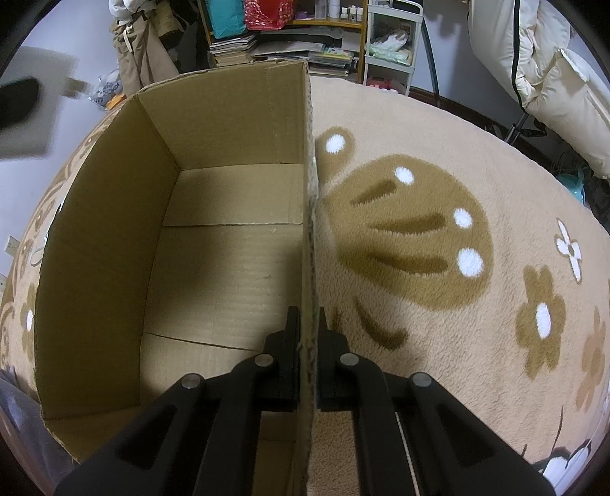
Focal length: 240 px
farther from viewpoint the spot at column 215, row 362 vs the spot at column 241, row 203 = The spot at column 241, row 203.
